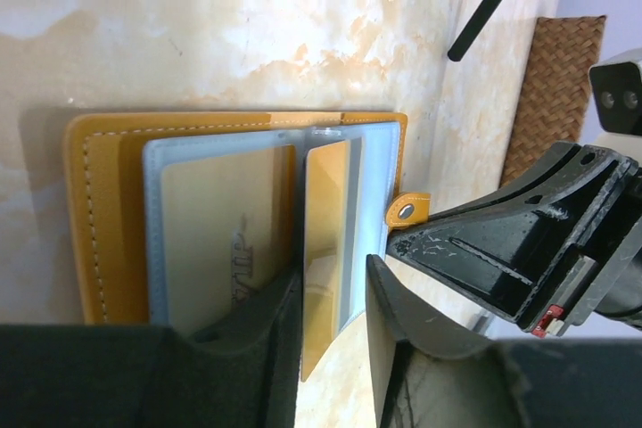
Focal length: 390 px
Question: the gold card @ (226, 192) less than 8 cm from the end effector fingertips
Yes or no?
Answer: Yes

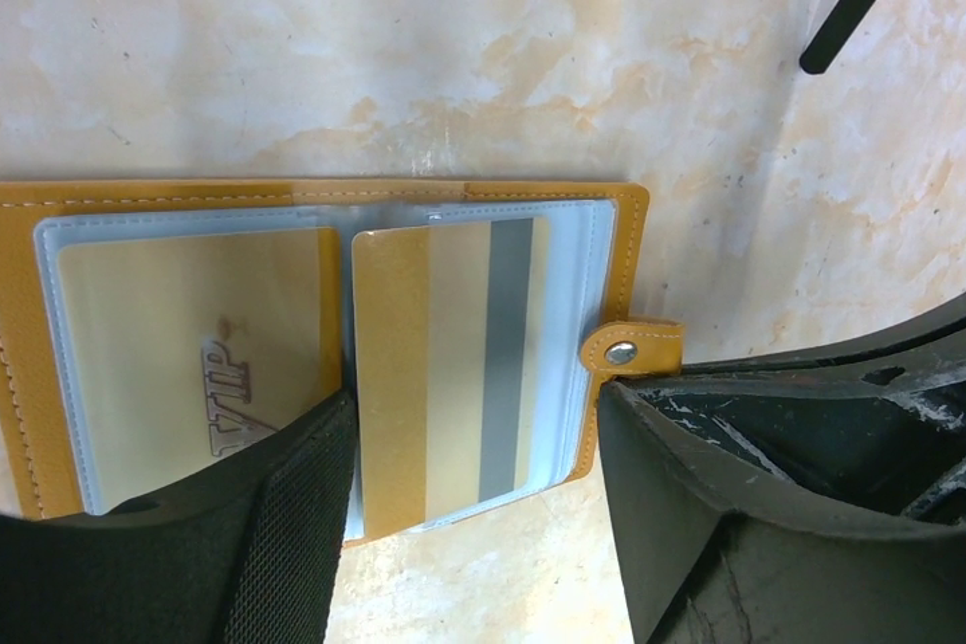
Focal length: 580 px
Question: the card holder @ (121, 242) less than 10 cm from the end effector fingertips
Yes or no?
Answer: Yes

